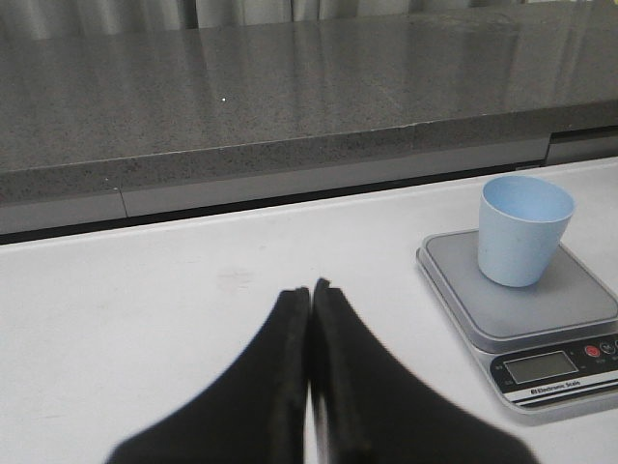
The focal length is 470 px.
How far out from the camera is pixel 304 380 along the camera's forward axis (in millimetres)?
93

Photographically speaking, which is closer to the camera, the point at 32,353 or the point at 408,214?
the point at 32,353

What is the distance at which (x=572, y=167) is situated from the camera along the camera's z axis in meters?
0.693

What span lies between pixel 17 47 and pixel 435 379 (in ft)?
3.327

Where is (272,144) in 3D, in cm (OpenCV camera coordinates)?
(-4.5, -8.0, 57.5)

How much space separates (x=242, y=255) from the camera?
1.786 feet

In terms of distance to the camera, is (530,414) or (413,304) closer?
(530,414)

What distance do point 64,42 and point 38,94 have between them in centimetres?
33.2

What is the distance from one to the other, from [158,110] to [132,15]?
0.533 metres

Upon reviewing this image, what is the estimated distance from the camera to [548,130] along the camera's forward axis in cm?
65.6

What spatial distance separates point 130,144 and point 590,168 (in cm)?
63.1

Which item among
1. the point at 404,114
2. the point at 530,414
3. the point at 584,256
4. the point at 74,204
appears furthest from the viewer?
the point at 404,114

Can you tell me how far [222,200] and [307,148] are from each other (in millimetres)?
131

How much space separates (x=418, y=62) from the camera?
2.696 ft

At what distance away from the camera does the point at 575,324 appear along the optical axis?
0.403 meters

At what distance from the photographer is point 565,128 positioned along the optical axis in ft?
2.163

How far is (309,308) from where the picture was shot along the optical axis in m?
0.115

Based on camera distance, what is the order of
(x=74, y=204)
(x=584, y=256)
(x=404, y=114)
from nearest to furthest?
(x=584, y=256)
(x=74, y=204)
(x=404, y=114)

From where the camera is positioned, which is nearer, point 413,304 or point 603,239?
point 413,304

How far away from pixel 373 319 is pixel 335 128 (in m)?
0.255

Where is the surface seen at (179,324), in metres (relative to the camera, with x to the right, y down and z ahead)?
(-0.126, 0.110, 0.459)

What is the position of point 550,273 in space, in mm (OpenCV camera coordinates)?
(229, 59, 454)

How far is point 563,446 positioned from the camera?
0.348 meters
